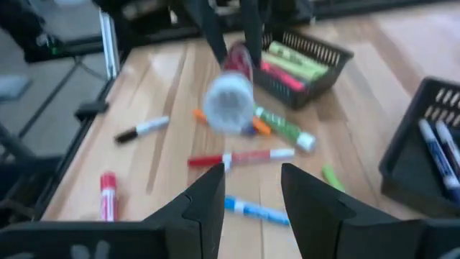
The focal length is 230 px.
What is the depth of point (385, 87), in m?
0.341
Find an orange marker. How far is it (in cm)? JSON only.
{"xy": [259, 124], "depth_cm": 31.8}
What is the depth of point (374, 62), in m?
0.382
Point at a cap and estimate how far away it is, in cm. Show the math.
Pixel: (305, 139)
Opposite edges: (297, 137), (314, 145)
Apparent size = sqrt((314 - 297)**2 + (145 - 137)**2) = 19 px
Actual size ~ 2.2 cm
Distance from the camera = focal length * actual size / apparent size = 230 * 2.2 / 19 = 26.6 cm
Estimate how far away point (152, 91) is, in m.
0.425
